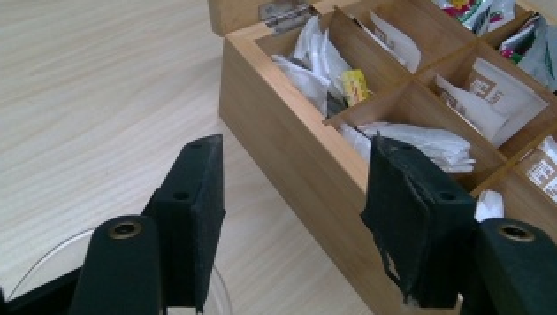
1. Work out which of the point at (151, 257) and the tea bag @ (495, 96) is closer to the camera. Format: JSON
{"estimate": "point at (151, 257)"}
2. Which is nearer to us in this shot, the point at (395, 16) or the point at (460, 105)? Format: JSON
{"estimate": "point at (460, 105)"}
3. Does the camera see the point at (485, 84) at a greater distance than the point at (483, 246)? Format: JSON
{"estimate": true}
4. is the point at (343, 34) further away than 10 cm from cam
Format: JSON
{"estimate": true}
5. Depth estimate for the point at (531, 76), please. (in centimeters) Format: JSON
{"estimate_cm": 24.0}
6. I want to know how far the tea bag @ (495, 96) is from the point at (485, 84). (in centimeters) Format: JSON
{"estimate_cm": 1.0}
